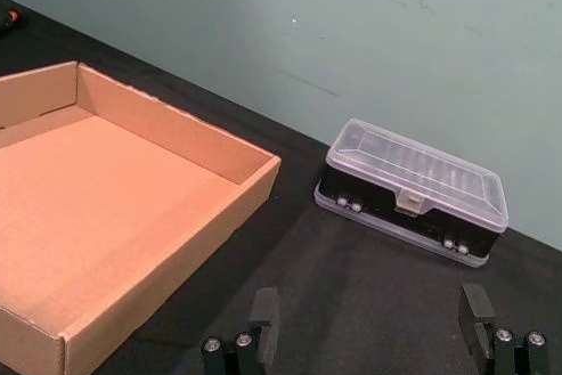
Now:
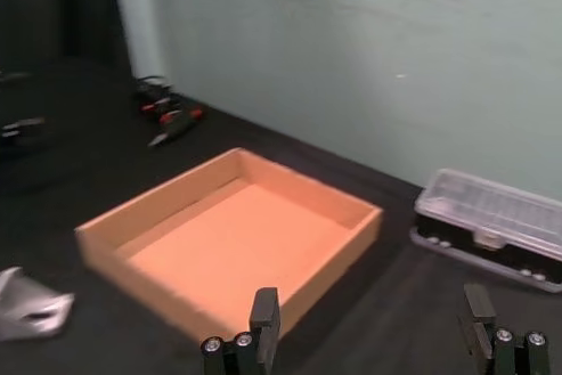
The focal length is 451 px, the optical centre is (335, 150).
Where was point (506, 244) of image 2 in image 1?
[432, 209]
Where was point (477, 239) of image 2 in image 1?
[398, 202]
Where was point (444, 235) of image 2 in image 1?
[354, 196]
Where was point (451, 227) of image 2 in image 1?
[369, 186]
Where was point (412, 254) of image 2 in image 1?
[314, 218]
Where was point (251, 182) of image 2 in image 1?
[93, 113]
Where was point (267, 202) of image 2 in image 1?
[117, 140]
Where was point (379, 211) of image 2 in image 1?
[278, 160]
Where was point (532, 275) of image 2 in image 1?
[455, 247]
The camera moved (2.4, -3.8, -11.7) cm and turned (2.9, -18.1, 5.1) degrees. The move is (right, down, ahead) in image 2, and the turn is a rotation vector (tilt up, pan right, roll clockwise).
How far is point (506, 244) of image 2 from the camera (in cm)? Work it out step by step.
Same point in image 1: (432, 209)
Lens distortion: small
Corrected for the turn = (432, 209) rotated by (-2.9, 18.1, -5.1) degrees = (606, 225)
Parallax in x = 606 - 506 = 100 px
Pixels from centre = 606 - 335 = 271 px
Depth = (focal length * move right - pixels from centre * move ahead) / parallax = (451 * 2.4 - 271 * (-11.7)) / 100 = (1082.4 - (-3170.7)) / 100 = 4253.1 / 100 = 42.5 cm
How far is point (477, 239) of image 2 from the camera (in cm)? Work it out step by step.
Same point in image 1: (398, 202)
Lens distortion: small
Corrected for the turn = (398, 202) rotated by (-2.9, 18.1, -5.1) degrees = (563, 219)
Parallax in x = 563 - 477 = 86 px
Pixels from centre = 563 - 335 = 228 px
Depth = (focal length * move right - pixels from centre * move ahead) / parallax = (451 * 2.4 - 228 * (-11.7)) / 86 = (1082.4 - (-2667.6)) / 86 = 3750 / 86 = 43.6 cm
